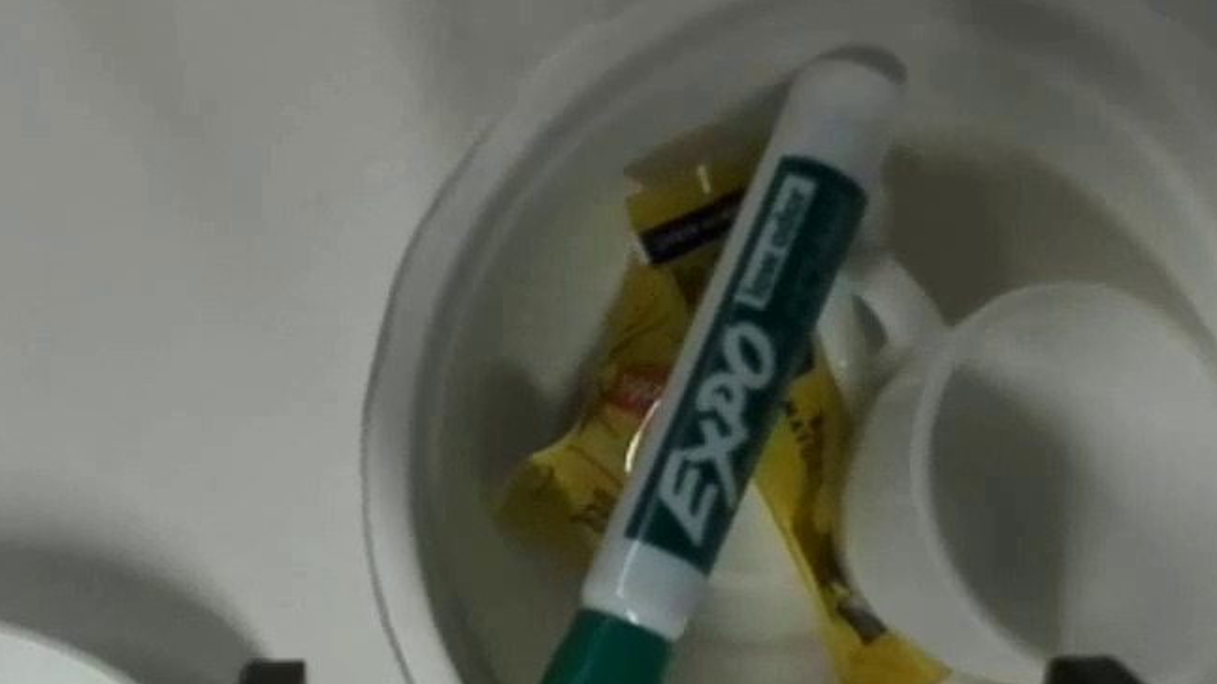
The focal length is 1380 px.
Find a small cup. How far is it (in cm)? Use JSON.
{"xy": [1148, 487], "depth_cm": 20.3}
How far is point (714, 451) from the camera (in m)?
0.188
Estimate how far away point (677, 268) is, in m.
0.214
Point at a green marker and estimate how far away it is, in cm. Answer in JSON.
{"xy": [722, 407], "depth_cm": 18.9}
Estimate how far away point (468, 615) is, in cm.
20.3
